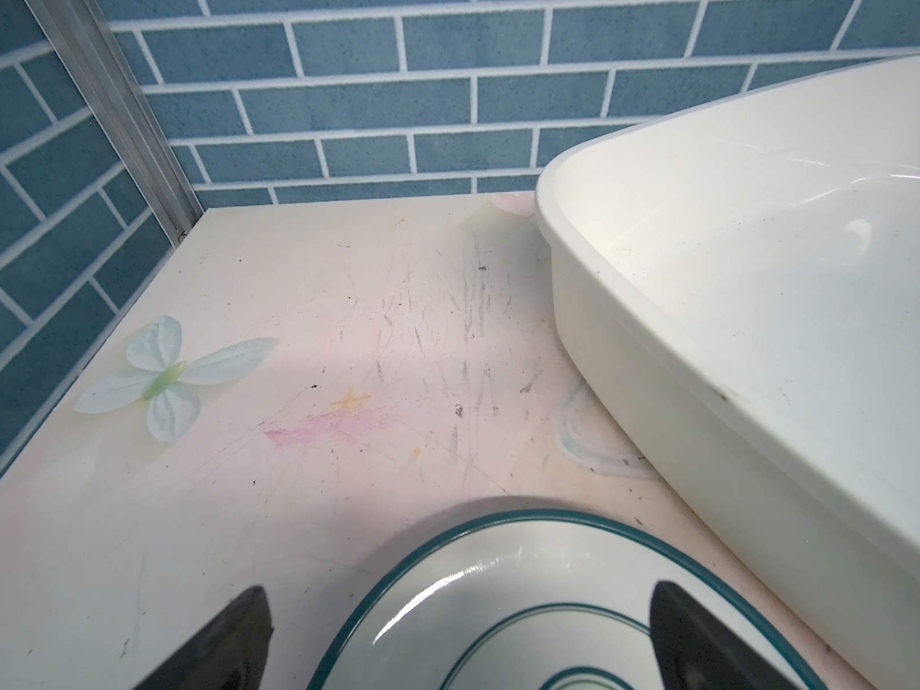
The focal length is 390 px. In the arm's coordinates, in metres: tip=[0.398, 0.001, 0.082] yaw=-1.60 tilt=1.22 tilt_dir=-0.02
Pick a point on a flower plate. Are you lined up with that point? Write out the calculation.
Flower plate: pixel (548, 596)
Where the gripper would land, going straight down: (458, 660)
Error right in the picture ≈ 0.035 m
Error up in the picture ≈ 0.018 m
Picture right, in the arm's axes = (cos(yaw), sin(yaw)) = (cos(-1.60), sin(-1.60)) = (-0.029, -1.000)
Picture up, in the arm's axes = (-sin(yaw), cos(yaw)) = (1.000, -0.029)
Move = error right * picture right + error up * picture up = 0.035 * (-0.029, -1.000) + 0.018 * (1.000, -0.029) = (0.017, -0.036) m
New position = tip + move = (0.398, 0.001) + (0.017, -0.036) = (0.415, -0.035) m
Distance to move = sqrt(0.017^2 + (-0.036)^2) = 0.040 m
Lined up (within 0.02 m)? 0.040 >= 0.02, so no
